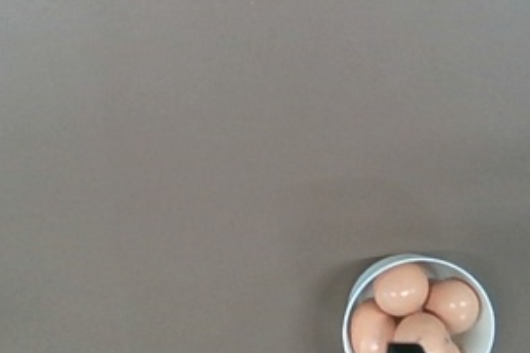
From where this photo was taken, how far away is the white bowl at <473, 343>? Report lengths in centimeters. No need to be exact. 54 centimeters
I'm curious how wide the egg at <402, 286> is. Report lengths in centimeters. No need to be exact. 4 centimeters
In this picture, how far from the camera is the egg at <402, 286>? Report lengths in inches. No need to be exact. 20 inches
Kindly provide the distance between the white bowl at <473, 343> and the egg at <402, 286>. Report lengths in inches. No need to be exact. 3 inches
